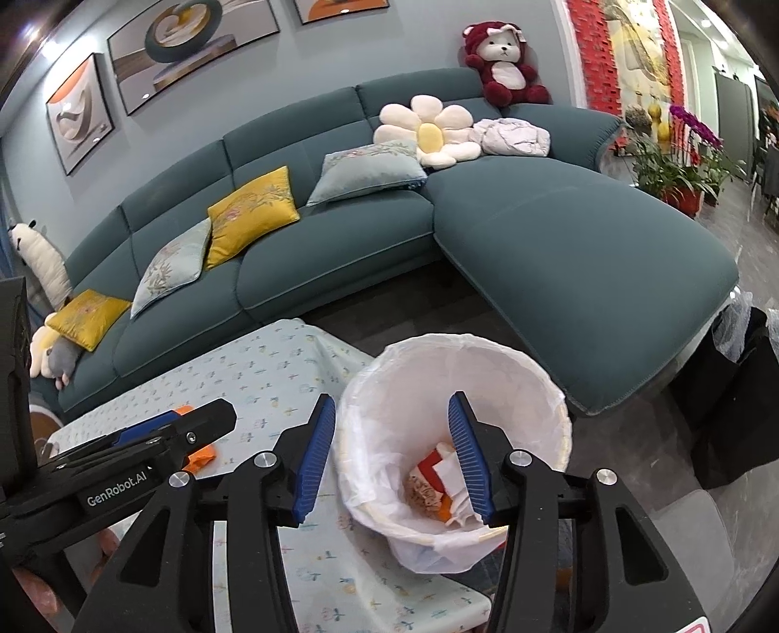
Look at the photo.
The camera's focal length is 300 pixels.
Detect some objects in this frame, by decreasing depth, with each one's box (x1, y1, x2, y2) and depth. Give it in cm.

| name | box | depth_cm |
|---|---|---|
| white flower cushion | [374, 95, 482, 169] | 119.7 |
| white blanket | [471, 118, 551, 157] | 107.8 |
| yellow pillow | [205, 166, 299, 270] | 100.4 |
| light blue pillow | [130, 218, 211, 319] | 95.0 |
| light blue pillow | [306, 140, 427, 206] | 94.2 |
| teal sofa | [33, 69, 738, 420] | 45.5 |
| orange object | [437, 494, 452, 523] | 38.6 |

